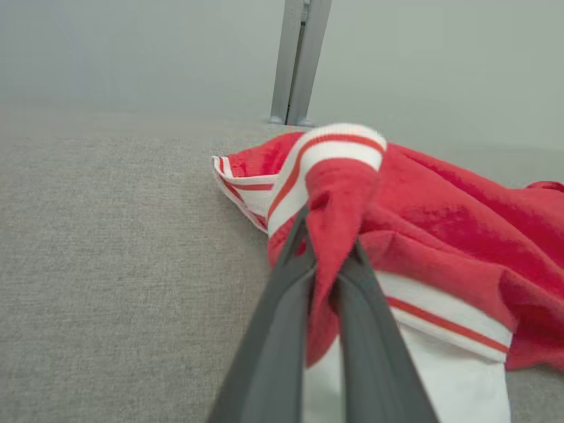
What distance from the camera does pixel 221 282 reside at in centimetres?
19.6

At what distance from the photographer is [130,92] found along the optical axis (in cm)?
61.6

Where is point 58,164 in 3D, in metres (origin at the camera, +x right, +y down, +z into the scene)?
(-0.164, -0.036, 0.258)

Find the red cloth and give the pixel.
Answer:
(488, 255)

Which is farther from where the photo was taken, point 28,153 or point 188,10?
point 188,10

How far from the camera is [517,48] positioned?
2.116 feet

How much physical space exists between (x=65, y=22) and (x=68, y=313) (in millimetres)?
554

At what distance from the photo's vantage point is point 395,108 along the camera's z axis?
0.71 m

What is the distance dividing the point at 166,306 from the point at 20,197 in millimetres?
131

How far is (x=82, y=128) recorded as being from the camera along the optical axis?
307 mm

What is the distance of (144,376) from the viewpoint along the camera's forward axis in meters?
0.15

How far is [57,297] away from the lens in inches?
6.98

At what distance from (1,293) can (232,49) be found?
0.53m

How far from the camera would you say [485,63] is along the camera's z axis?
2.166 feet

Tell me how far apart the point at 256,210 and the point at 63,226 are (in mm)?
116

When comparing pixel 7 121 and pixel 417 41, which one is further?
pixel 417 41

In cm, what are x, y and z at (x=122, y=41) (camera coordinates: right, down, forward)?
(-26.3, -28.3, 56.0)

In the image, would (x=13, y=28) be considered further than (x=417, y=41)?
No
